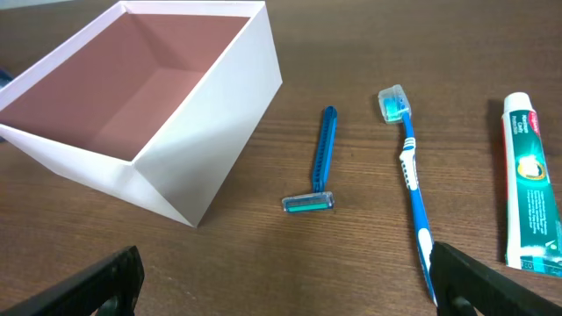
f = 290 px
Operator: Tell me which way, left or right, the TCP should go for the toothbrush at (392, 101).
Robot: Right.
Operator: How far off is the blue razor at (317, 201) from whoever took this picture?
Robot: That's 216 millimeters.
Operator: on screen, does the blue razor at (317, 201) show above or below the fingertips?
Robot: The blue razor at (317, 201) appears above the fingertips in the camera image.
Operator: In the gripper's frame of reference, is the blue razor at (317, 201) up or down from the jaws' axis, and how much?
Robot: The up/down offset of the blue razor at (317, 201) from the tool axis, in the gripper frame, is 49 millimeters down.
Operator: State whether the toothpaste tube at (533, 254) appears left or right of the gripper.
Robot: The toothpaste tube? right.
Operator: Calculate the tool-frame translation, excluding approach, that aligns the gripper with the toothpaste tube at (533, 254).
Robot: Shift 151 millimeters to the right and 51 millimeters down.
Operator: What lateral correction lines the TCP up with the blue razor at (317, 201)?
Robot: 29 millimeters to the right, more or less.
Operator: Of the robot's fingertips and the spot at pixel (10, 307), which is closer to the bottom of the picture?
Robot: The spot at pixel (10, 307) is closer to the bottom edge than the robot's fingertips.
